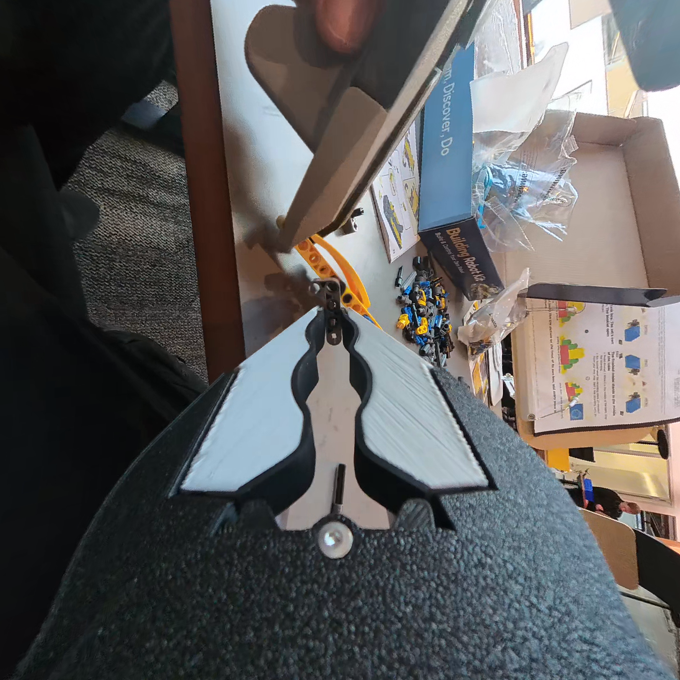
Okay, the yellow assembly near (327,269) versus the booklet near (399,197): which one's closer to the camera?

The yellow assembly.

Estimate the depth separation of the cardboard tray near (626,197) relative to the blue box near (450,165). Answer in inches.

About 8.1 in.

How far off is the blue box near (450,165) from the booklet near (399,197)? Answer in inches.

About 3.2 in.

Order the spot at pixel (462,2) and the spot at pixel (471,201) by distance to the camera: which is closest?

The spot at pixel (462,2).

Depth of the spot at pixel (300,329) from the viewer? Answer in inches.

About 4.6 in.

